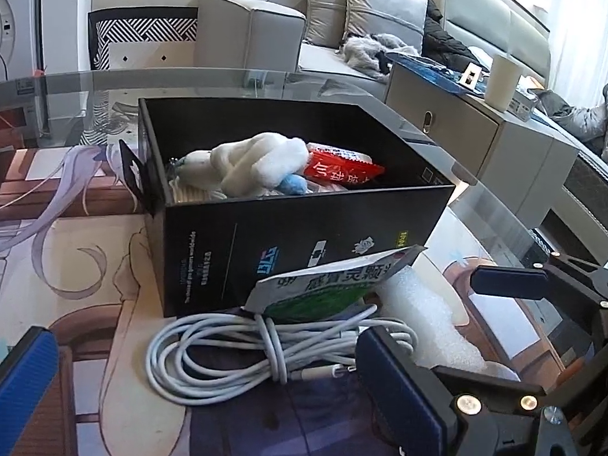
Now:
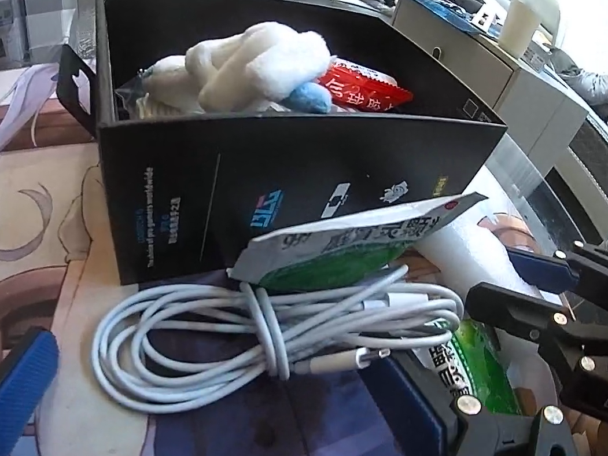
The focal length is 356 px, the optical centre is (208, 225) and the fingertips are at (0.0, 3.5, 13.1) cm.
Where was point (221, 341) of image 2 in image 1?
[239, 355]
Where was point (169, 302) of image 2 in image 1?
[202, 326]
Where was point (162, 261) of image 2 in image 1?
[194, 299]
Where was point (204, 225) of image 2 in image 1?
[225, 272]
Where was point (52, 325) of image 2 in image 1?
[112, 345]
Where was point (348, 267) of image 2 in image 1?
[327, 303]
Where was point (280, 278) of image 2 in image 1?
[278, 309]
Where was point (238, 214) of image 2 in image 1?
[248, 264]
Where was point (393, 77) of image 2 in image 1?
[369, 156]
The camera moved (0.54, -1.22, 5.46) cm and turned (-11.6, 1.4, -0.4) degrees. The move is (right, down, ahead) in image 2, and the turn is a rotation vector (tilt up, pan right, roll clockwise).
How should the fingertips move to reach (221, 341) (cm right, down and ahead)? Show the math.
Same point in image 1: (239, 355)
Lens distortion: small
Corrected for the turn = (239, 355) rotated by (11.6, -1.4, 0.4) degrees = (228, 278)
Parallax in y = 278 - 341 = -63 px
Pixels from centre = 278 - 225 = 53 px
Depth = (focal length * move down - pixels from centre * move ahead) / parallax = (356 * (-1.22) - 53 * 5.46) / (-63) = (-434.32 - 289.38) / (-63) = -723.7 / (-63) = 11.5 cm
Right of the camera ~ 0.4 cm
Down from the camera ~ 3.9 cm
Offset = (right, down, depth) - fingertips = (0.4, 3.9, 11.5) - (0.0, 3.5, 13.1) = (0.4, 0.4, -1.6) cm
Between the fingers? yes
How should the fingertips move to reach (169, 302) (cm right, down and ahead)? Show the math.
Same point in image 1: (202, 326)
Lens distortion: small
Corrected for the turn = (202, 326) rotated by (11.6, -1.4, 0.4) degrees = (193, 251)
Parallax in y = 251 - 302 = -51 px
Pixels from centre = 251 - 225 = 26 px
Depth = (focal length * move down - pixels from centre * move ahead) / parallax = (356 * (-1.22) - 26 * 5.46) / (-51) = (-434.32 - 141.96) / (-51) = -576.28 / (-51) = 11.3 cm
Right of the camera = (x - centre x) * depth / focal length = (169 - 208) * 11.3 / 356 = -1.2 cm
Down from the camera = (y - centre y) * depth / focal length = (302 - 225) * 11.3 / 356 = 2.4 cm
Offset = (right, down, depth) - fingertips = (-1.2, 2.4, 11.3) - (0.0, 3.5, 13.1) = (-1.2, -1.1, -1.8) cm
Between the fingers? maybe
